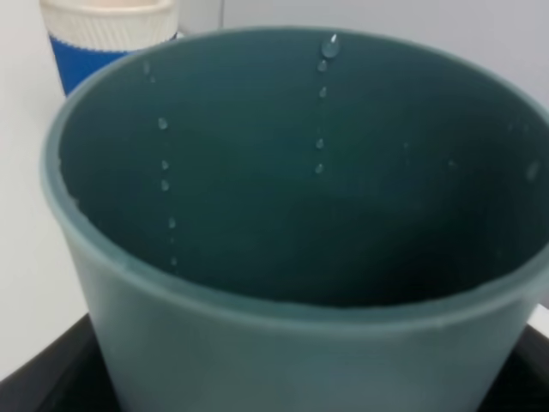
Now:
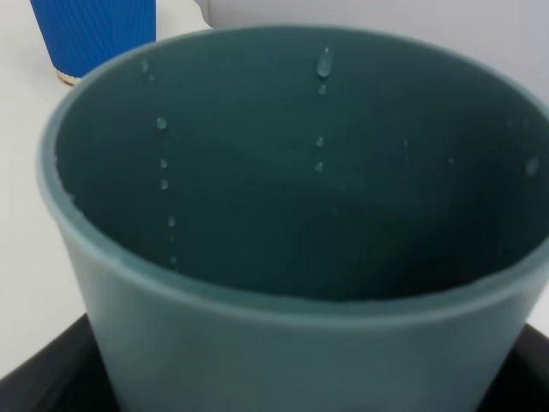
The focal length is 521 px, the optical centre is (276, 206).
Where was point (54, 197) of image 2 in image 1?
moved
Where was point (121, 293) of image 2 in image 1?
on the gripper
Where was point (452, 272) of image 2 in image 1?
moved
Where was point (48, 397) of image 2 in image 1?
on the gripper
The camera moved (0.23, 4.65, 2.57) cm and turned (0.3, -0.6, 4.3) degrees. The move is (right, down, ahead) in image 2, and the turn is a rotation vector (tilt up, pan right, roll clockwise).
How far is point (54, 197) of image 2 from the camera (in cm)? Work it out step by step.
In image 1: it moved, so can't triangulate
Depth: about 6.4 cm
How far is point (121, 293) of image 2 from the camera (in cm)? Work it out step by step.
In image 1: it moves with the camera, so can't triangulate
Depth: about 6.2 cm
